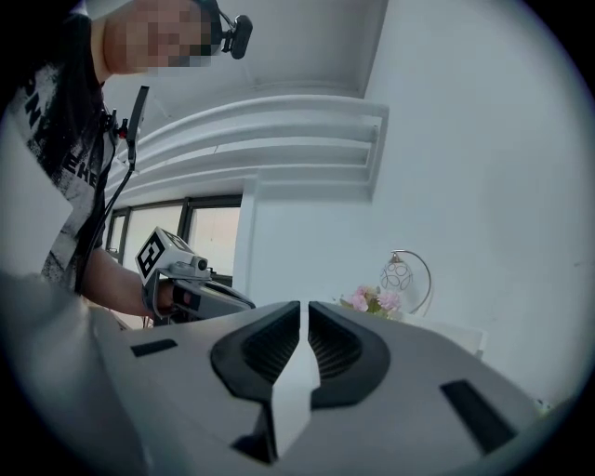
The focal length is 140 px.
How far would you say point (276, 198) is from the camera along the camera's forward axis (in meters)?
1.101

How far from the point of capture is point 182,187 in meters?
1.246

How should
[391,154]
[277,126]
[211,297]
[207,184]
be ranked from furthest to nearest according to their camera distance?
[207,184], [277,126], [391,154], [211,297]

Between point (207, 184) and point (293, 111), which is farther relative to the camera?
point (207, 184)

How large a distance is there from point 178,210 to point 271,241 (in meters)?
1.529

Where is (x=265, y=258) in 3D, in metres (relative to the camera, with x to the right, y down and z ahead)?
(-0.261, 0.191, 1.001)

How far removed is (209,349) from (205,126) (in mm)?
1350

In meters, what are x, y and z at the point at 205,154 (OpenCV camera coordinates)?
(-0.914, -0.751, 1.095)

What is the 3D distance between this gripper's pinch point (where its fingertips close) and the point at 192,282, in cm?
15.8

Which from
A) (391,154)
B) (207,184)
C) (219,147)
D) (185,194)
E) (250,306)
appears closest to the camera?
(250,306)

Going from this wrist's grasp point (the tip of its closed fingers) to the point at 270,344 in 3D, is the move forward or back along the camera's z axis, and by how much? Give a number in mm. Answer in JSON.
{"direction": "back", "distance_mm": 39}

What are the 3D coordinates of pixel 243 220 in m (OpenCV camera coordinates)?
(-0.448, -0.094, 1.038)

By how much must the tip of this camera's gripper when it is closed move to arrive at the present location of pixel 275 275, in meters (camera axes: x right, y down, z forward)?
(-0.174, 0.253, 0.863)

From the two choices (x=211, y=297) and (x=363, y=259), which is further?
(x=363, y=259)

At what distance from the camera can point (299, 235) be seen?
1023 mm

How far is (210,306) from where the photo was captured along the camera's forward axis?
13.7 centimetres

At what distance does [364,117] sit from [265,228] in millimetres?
1095

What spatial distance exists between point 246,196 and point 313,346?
3.792ft

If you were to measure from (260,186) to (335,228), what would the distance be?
705 mm

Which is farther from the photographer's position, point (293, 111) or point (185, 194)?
point (185, 194)

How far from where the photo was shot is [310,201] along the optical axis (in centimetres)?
108.0

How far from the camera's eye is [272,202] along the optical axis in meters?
1.095

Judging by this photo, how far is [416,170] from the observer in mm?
497

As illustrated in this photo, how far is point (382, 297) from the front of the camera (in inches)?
11.35

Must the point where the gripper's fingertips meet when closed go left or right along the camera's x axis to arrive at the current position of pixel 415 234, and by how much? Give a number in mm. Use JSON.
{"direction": "right", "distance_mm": 521}

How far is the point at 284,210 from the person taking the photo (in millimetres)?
1073

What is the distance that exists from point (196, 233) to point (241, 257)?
0.882 metres
